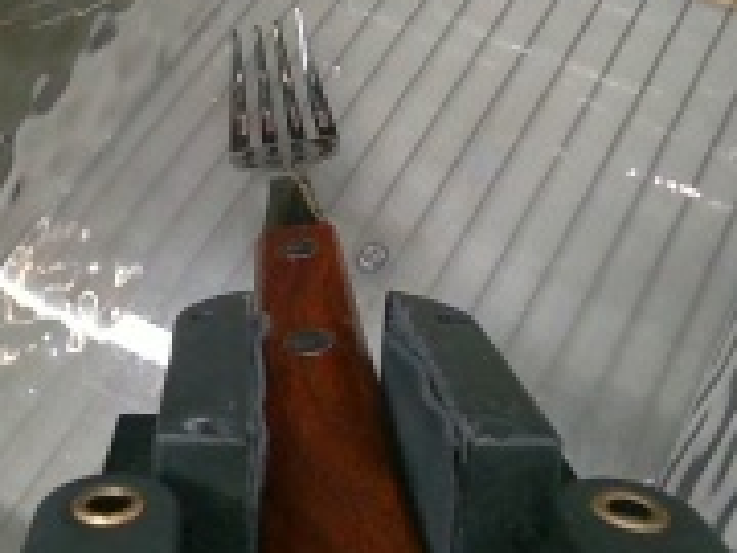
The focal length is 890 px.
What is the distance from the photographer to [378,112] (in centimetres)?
22.8

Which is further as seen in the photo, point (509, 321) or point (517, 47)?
point (517, 47)

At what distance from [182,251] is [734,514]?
0.125 meters

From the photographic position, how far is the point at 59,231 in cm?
20.7

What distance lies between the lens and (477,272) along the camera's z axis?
0.209 metres

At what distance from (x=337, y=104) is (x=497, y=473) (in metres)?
0.166

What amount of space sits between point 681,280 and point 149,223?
4.81 inches

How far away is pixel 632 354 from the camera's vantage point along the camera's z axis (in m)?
0.202

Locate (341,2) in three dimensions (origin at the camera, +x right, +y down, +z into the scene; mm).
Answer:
(-8, -75, 246)

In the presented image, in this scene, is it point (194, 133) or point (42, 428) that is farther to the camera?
point (194, 133)

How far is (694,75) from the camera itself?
0.784 ft

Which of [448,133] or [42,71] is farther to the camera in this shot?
[448,133]

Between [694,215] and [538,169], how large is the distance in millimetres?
36

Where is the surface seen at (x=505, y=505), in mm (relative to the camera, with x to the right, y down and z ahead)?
(11, 19, 77)

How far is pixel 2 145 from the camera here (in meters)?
0.185

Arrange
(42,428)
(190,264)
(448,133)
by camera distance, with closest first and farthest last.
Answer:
(42,428) → (190,264) → (448,133)

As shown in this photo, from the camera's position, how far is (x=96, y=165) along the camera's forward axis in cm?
21.6

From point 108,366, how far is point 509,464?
13.6cm

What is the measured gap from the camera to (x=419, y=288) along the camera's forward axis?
0.676ft

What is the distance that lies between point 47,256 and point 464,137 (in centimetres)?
10.6

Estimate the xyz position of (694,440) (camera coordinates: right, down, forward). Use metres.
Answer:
(0.062, 0.032, 0.184)

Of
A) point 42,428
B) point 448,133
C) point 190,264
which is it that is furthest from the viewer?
point 448,133

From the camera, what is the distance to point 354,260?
208 millimetres
